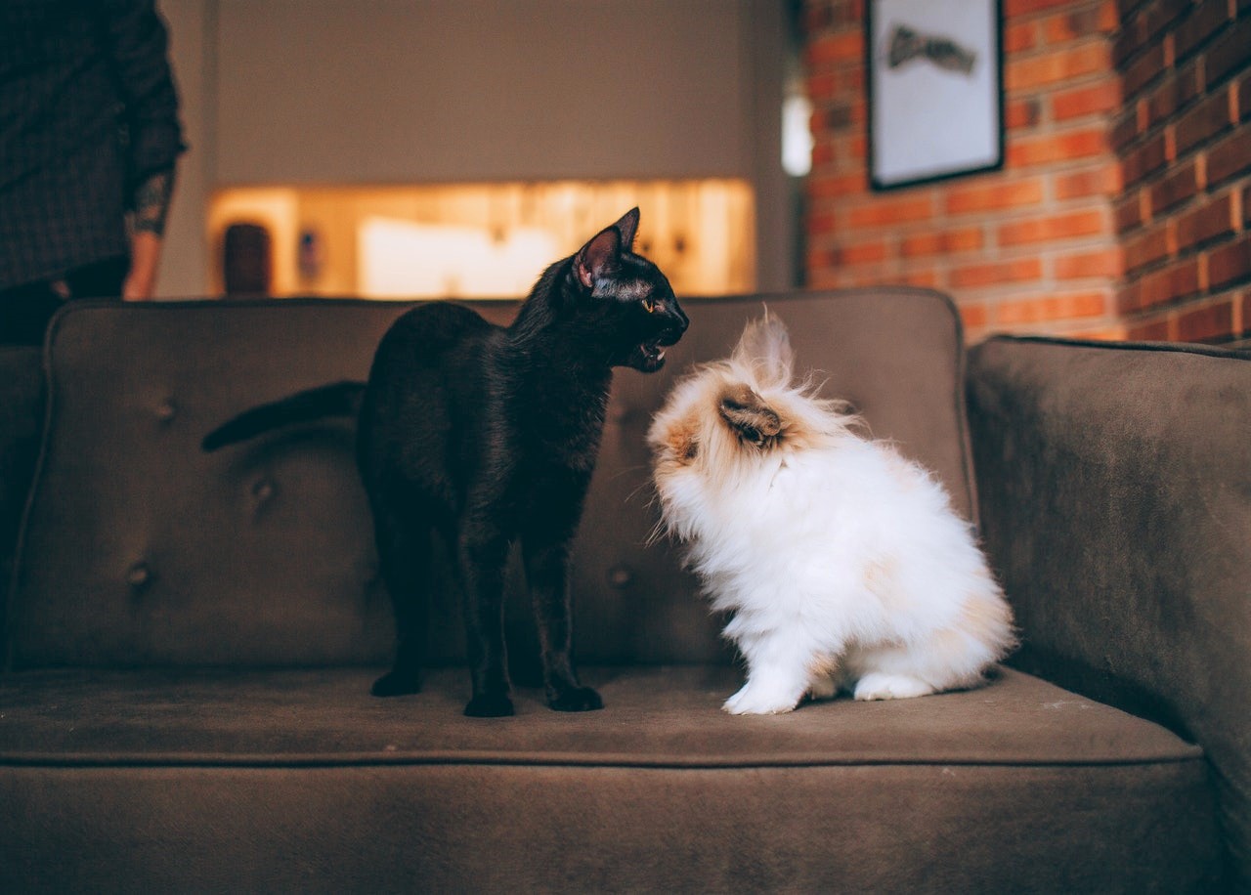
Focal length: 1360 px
**Work out how far the surface at column 795, row 674 is from the camera's viewpoint. Use cm. Just the number.**
90.1

**I'd like to know the distance between the white fluffy animal located at column 817, row 539 and the black cat located at column 493, row 448. Use cm. Just the number.**
22.6

**distance camera the black cat
Use cm. Just the number.**
89.2

**Could you estimate how far the white fluffy animal is from the camera? Use cm. Just the number.**
91.6

**What depth would a depth sensor at the camera report for the surface at column 316, row 496? Use cm. Just the number.**
108.6

**Checking: how far is the surface at column 1139, row 742 from my camera right now? Use cm. Just the number.**
79.9

**Quick one: depth of the surface at column 1199, row 697? Use cm. Just the number.**
80.9

**Please estimate how far the surface at column 795, row 674 lies from the surface at column 1199, row 697. Use cm. Just the number.**
24.8

